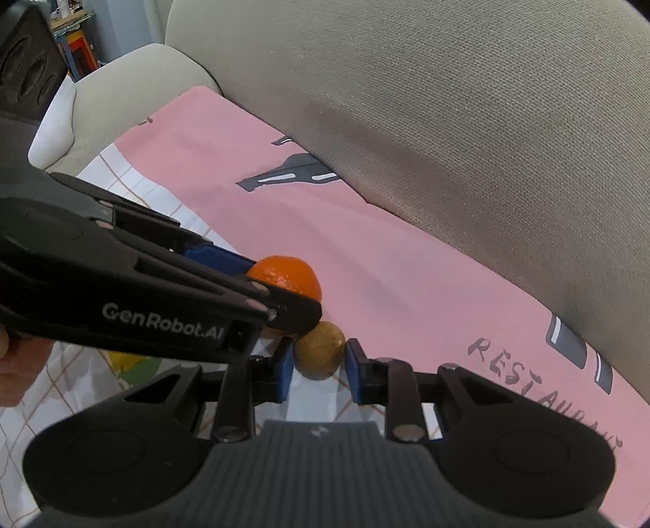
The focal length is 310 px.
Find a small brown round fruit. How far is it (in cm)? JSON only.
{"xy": [319, 355], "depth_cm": 13.6}
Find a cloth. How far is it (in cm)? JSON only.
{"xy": [386, 264], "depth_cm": 20.2}
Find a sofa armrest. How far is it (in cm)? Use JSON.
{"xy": [134, 81], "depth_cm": 30.3}
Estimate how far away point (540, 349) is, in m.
0.168
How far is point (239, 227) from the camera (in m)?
0.211
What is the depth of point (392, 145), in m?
0.226
